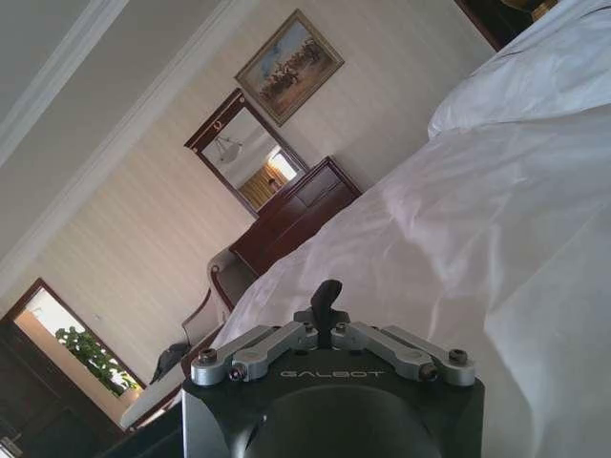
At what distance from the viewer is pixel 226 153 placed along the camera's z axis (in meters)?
3.54

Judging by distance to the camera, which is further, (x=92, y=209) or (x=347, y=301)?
(x=92, y=209)

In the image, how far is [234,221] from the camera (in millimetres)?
3713

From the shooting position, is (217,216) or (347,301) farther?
(217,216)

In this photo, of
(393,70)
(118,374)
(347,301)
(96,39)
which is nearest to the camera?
(347,301)

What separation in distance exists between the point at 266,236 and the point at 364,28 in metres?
1.97

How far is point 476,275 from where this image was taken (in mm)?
350

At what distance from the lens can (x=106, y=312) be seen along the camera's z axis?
413.8 cm

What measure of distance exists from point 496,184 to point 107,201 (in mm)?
4089

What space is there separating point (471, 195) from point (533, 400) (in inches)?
13.70

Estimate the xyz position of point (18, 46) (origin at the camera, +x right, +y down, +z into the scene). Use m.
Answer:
(-1.721, -1.126, 2.257)

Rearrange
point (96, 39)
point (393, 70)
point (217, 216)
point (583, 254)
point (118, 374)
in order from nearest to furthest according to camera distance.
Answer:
point (583, 254) → point (96, 39) → point (393, 70) → point (217, 216) → point (118, 374)

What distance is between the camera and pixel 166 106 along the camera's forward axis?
356.9cm

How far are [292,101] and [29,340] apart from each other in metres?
4.21

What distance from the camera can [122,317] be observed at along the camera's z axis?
13.532 feet

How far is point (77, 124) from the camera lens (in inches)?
121.76

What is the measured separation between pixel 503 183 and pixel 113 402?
5.60 metres

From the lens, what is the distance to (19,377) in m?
4.19

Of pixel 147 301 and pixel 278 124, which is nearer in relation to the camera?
pixel 278 124

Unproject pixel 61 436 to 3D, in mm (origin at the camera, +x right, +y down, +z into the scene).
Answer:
(-2678, 2285, 4130)

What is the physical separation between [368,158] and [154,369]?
3.27 metres

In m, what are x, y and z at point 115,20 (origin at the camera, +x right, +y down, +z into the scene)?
(-1.256, -1.418, 2.490)

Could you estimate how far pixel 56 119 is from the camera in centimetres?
284.7
